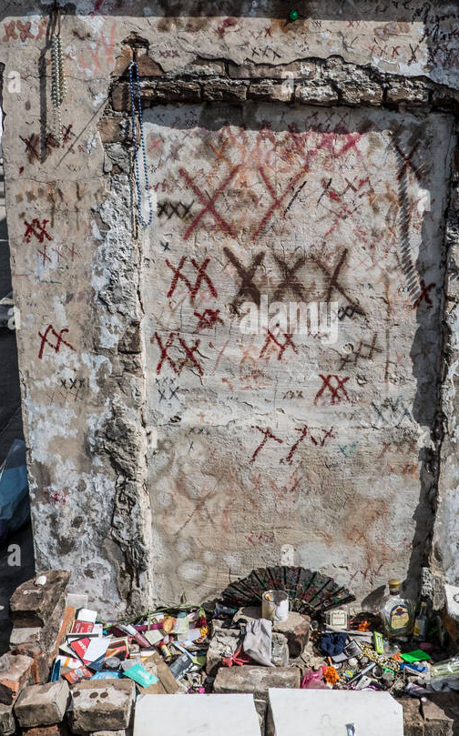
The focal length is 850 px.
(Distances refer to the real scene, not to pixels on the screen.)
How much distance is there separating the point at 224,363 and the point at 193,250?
0.59 metres

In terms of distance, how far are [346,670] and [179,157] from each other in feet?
8.78

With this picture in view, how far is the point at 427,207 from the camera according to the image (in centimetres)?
403

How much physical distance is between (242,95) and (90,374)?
5.07 feet

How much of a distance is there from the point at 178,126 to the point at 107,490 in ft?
6.16

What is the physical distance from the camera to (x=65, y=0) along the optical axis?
3.84 metres

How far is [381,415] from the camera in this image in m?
4.34

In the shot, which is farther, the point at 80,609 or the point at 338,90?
the point at 80,609

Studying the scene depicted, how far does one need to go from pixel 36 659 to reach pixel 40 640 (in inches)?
4.4

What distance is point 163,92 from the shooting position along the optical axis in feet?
12.8

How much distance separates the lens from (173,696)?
409cm

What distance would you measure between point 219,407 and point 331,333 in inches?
27.3

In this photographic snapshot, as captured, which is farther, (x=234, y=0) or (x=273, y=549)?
(x=273, y=549)

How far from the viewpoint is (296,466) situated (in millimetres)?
4416

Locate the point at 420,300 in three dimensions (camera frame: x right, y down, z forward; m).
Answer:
(0.95, -0.33, 4.16)

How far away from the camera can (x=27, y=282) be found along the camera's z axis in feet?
13.8

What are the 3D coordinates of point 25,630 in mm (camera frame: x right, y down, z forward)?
(-1012, 1309, 4317)

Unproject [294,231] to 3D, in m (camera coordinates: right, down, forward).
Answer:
(0.32, -0.66, 4.10)

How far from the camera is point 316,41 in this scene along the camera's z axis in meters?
3.80

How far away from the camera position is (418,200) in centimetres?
402

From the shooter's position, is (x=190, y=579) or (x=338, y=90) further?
(x=190, y=579)
